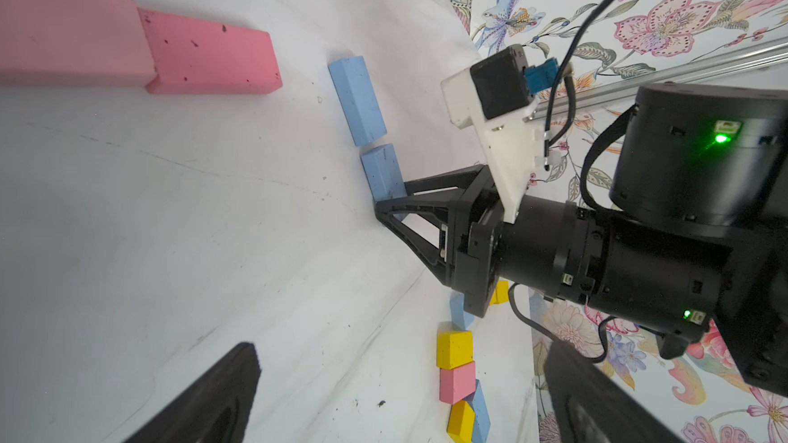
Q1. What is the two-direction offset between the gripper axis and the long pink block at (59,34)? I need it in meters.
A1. 0.114 left, 0.086 up

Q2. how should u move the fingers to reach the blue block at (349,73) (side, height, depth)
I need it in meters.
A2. 0.040 left, 0.059 up, 0.172 forward

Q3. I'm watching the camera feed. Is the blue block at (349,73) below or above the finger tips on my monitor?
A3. above

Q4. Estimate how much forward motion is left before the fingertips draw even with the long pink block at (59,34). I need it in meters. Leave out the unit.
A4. 0.048

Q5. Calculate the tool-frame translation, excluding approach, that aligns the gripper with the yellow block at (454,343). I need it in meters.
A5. 0.051 right, 0.182 down

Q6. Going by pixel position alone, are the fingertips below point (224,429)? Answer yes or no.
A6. no

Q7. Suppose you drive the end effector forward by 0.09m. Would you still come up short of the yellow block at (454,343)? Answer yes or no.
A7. yes

